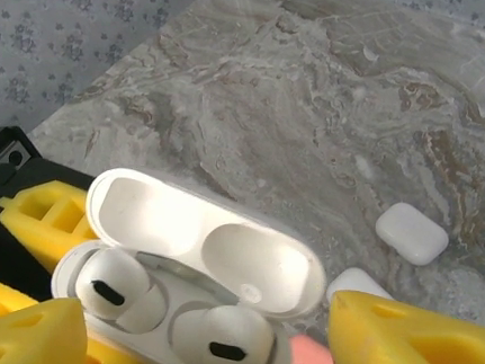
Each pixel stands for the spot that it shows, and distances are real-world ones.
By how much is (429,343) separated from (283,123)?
490 millimetres

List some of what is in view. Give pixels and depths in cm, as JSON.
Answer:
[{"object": "case", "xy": [212, 238], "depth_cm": 9.9}]

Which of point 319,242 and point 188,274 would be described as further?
point 319,242

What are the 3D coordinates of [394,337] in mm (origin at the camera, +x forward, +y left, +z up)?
(74, -24, -25)

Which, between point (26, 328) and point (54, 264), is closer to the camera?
point (26, 328)

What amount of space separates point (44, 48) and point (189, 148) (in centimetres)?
31.8

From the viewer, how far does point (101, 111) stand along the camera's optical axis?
25.40 inches

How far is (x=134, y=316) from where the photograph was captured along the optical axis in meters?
0.099

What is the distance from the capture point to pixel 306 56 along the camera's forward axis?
611mm

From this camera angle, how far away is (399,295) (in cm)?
41.7

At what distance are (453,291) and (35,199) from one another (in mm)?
381

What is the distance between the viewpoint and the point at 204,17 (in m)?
0.717

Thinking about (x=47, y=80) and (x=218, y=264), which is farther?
(x=47, y=80)

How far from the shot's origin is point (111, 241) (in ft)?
0.340

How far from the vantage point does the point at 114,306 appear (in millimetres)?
96

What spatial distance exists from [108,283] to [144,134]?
20.51 inches

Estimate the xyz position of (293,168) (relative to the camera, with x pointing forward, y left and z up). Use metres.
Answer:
(0.515, -0.057, 0.016)

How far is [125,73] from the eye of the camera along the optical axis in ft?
2.231
